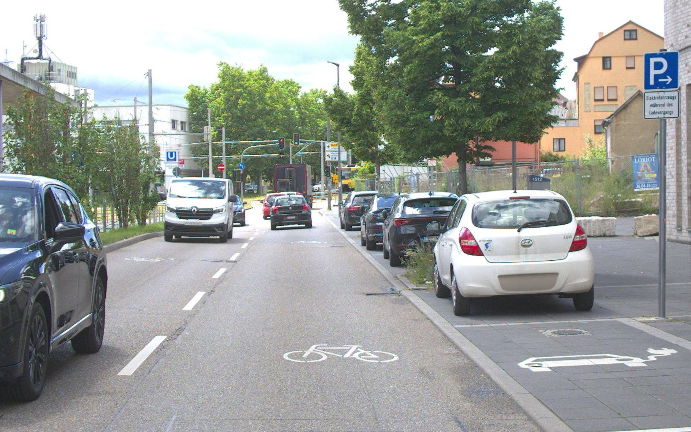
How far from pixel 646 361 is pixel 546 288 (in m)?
3.71

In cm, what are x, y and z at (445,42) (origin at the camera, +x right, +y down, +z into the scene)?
(156, -256, 1874)

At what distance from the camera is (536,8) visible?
18.7 metres

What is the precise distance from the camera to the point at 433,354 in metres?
11.9

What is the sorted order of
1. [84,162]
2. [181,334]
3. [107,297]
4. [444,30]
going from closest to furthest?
[107,297] → [181,334] → [444,30] → [84,162]

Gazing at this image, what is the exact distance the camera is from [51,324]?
9243 mm

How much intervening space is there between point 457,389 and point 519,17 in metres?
10.3

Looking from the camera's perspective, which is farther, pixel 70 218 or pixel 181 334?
pixel 181 334

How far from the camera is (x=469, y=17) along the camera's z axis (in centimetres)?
1881

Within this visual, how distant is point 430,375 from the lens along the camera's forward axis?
35.0 ft

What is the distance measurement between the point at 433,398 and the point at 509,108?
1147 cm

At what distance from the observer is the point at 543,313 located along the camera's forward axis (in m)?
15.1

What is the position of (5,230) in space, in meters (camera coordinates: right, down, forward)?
(-2.75, 0.16, 10.03)

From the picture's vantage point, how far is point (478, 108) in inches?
750

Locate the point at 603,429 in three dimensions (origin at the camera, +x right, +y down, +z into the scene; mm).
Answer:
(1672, 1390, 7935)

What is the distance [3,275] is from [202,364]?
9.50 feet

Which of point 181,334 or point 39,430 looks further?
point 181,334

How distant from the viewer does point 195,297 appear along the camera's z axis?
17.9 meters

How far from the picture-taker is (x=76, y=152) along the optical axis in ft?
90.9

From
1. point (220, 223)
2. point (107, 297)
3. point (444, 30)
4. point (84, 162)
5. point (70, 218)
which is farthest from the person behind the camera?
point (220, 223)

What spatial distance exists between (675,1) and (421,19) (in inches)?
462

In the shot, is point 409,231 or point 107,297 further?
point 409,231

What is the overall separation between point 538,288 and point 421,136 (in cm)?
580
